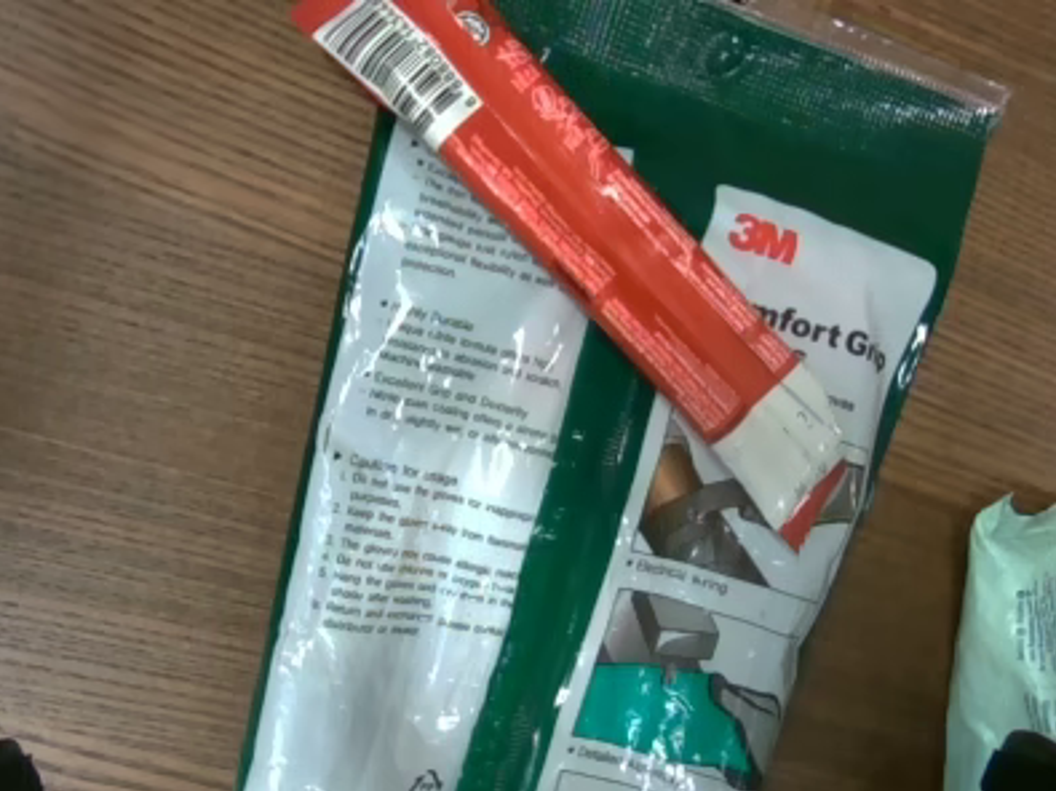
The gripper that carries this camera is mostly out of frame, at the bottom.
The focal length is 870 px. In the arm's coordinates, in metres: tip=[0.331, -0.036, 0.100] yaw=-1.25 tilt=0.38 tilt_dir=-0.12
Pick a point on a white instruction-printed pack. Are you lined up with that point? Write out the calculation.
White instruction-printed pack: pixel (552, 599)
Going straight down, the gripper lands at: (455, 582)
Error right in the image ~ 0.022 m
Error up in the image ~ -0.005 m
Image right, in the arm's axes = (cos(yaw), sin(yaw)) = (cos(-1.25), sin(-1.25)) = (0.315, -0.949)
Image up, in the arm's axes = (-sin(yaw), cos(yaw)) = (0.949, 0.315)
Move = error right * image right + error up * image up = 0.022 * (0.315, -0.949) + (-0.005) * (0.949, 0.315) = (0.002, -0.022) m
Target = tip + move = (0.331, -0.036) + (0.002, -0.022) = (0.333, -0.058) m
Length of the move = sqrt(0.002**2 + (-0.022)**2) = 0.022 m
Lined up (within 0.02 m)? 0.022 >= 0.02, so no
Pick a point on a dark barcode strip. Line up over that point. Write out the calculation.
Dark barcode strip: pixel (375, 41)
Going straight down, the gripper lands at: (455, 582)
Error right in the image ~ -0.016 m
Error up in the image ~ 0.111 m
Image right, in the arm's axes = (cos(yaw), sin(yaw)) = (cos(-1.25), sin(-1.25)) = (0.315, -0.949)
Image up, in the arm's axes = (-sin(yaw), cos(yaw)) = (0.949, 0.315)
Move = error right * image right + error up * image up = -0.016 * (0.315, -0.949) + 0.111 * (0.949, 0.315) = (0.100, 0.050) m
Target = tip + move = (0.331, -0.036) + (0.100, 0.050) = (0.431, 0.014) m
Length of the move = sqrt(0.100**2 + 0.050**2) = 0.112 m
Already lined up (within 0.02 m)? 0.112 >= 0.02, so no
